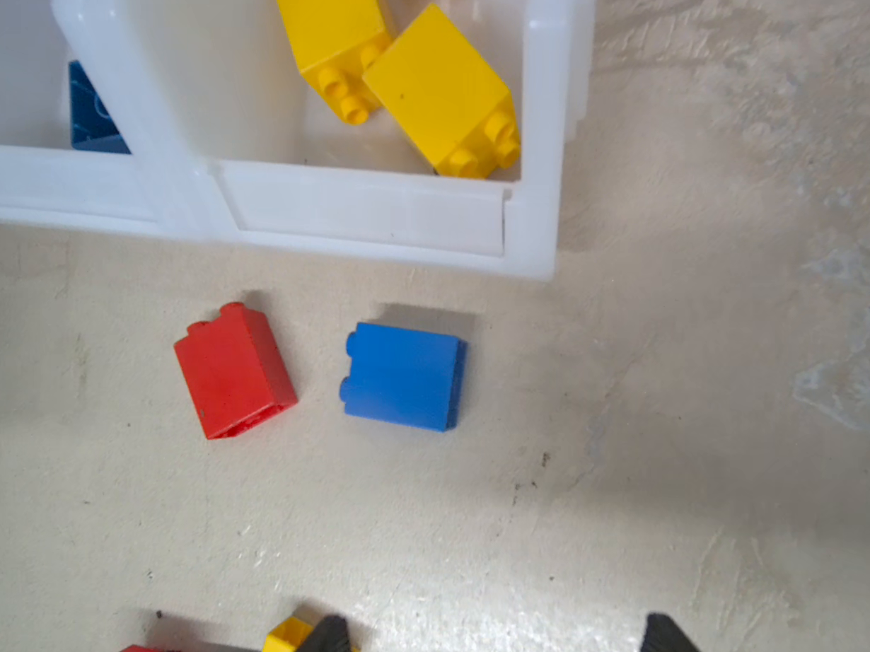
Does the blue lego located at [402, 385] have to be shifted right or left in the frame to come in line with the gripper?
right
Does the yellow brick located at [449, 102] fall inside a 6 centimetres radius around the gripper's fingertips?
no
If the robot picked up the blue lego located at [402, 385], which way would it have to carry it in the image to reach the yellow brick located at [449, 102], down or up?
up
